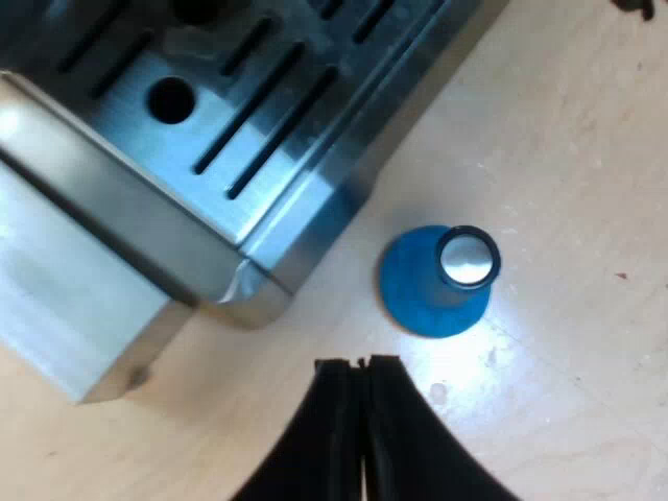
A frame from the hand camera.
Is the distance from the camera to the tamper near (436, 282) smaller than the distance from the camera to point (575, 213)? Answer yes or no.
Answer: Yes.
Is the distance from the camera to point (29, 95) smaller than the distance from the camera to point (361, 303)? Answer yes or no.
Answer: Yes.
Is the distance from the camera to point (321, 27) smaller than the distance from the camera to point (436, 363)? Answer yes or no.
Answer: Yes.
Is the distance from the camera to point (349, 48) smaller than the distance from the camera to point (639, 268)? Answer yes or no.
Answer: Yes.
